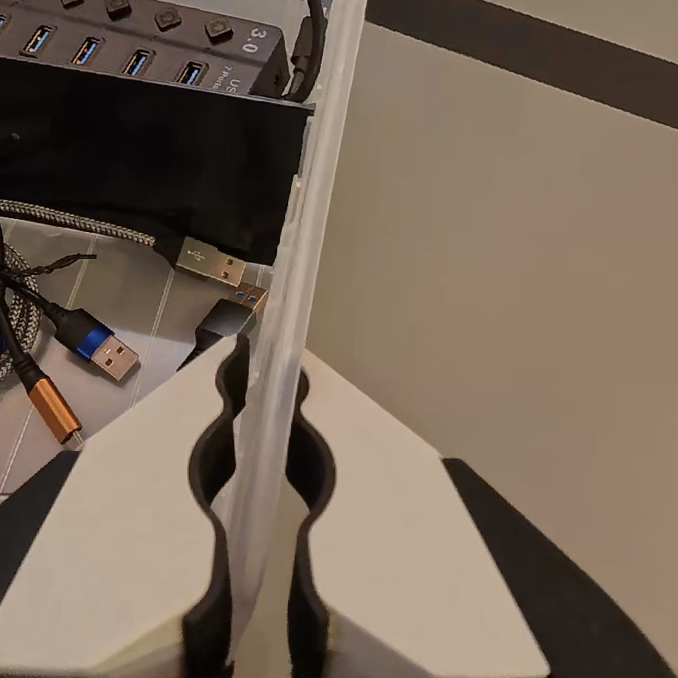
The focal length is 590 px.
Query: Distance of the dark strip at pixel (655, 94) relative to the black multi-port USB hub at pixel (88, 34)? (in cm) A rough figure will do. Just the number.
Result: 27
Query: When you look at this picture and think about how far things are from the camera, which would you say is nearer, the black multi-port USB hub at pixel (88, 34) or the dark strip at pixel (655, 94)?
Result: black multi-port USB hub
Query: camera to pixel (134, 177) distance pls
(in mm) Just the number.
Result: 200
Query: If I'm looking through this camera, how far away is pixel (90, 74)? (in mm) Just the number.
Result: 165
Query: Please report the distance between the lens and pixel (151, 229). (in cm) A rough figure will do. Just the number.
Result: 22
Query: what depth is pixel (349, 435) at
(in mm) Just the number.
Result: 99
